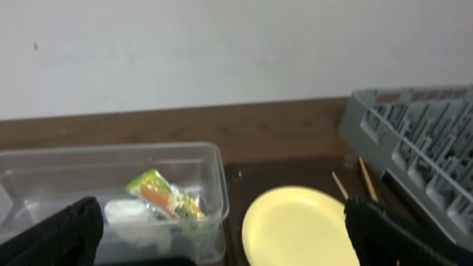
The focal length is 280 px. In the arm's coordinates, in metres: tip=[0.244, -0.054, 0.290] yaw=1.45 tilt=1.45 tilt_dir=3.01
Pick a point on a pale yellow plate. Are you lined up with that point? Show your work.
Pale yellow plate: at (294, 233)
Where the gripper would land, going straight down: below the picture
Error right in the picture ≈ 0.132 m
Error up in the picture ≈ 0.183 m
Picture right, in the arm's axes = (cos(yaw), sin(yaw)) = (cos(1.45), sin(1.45)) = (0.121, 0.993)
Picture up, in the arm's axes = (-sin(yaw), cos(yaw)) = (-0.993, 0.121)
Move = error right × picture right + error up × picture up = 0.132 × (0.121, 0.993) + 0.183 × (-0.993, 0.121) = (-0.166, 0.153) m
Goal = tip + move = (0.244, -0.054) + (-0.166, 0.153) = (0.078, 0.099) m
Length of the move = √((-0.166)² + 0.153²) = 0.226 m
Lined up (within 0.02 m)? 0.226 ≥ 0.02, so no
